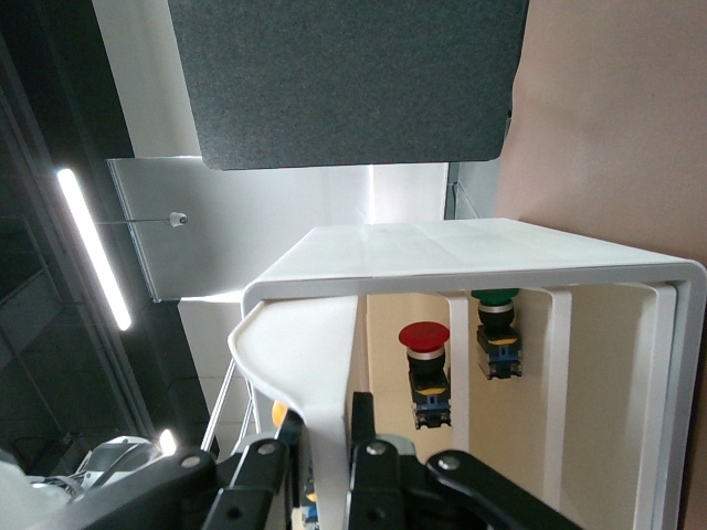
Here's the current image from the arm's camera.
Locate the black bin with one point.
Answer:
This photo doesn't show any black bin.
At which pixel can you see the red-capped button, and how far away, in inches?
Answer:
(x=425, y=370), 12.6 in
